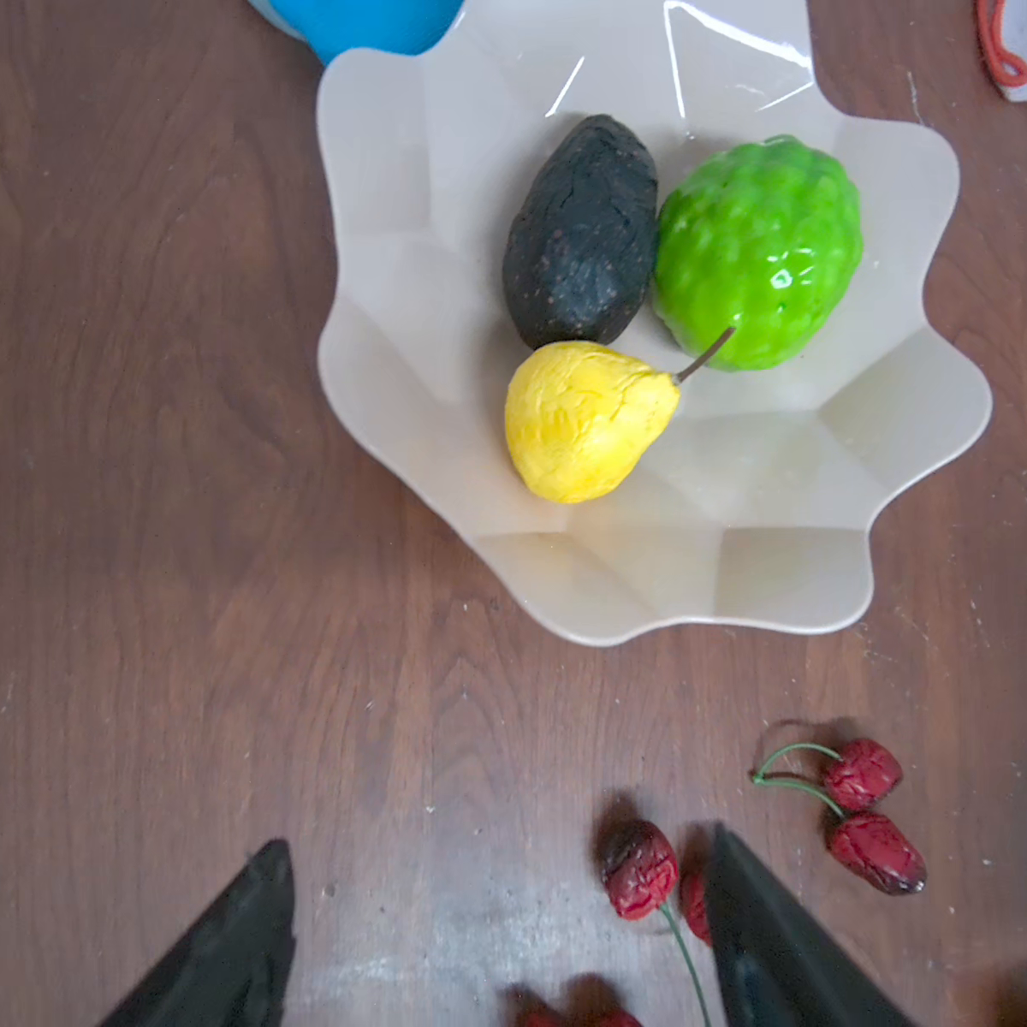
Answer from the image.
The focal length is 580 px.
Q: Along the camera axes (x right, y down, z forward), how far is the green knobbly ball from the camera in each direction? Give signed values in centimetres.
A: (8.8, -10.0, 19.7)
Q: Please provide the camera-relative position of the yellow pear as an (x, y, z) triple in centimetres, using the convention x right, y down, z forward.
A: (2.8, -4.0, 19.0)
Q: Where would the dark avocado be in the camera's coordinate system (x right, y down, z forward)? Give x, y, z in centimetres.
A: (2.6, -8.5, 20.1)
